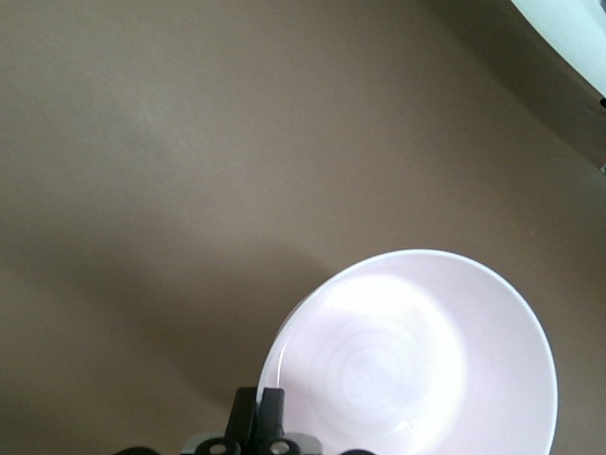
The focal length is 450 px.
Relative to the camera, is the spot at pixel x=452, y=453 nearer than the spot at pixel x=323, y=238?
Yes
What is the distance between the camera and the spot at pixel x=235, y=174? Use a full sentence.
From where the picture was taken, the spot at pixel x=235, y=174 is about 30.8 centimeters away.
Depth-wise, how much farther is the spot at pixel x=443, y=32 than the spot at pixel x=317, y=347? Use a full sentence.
The extra depth of the spot at pixel x=443, y=32 over the spot at pixel x=317, y=347 is 14.5 centimeters.
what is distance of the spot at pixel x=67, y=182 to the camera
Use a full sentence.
The depth at the spot at pixel x=67, y=182 is 28.0 centimeters.
